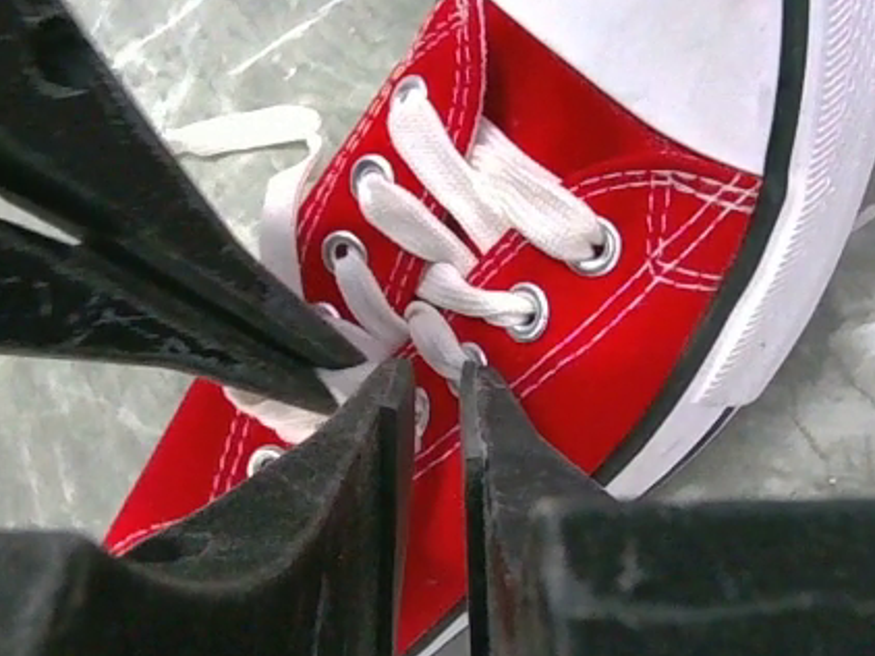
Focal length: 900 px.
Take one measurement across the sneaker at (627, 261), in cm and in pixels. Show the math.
Real size: about 8.6 cm
Edge pixels: (399, 64), (767, 381)
Apparent size = sqrt((767 - 399)^2 + (381 - 64)^2) = 486 px
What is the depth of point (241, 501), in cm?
8.6
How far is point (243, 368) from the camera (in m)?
0.137
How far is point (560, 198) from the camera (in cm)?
14.4
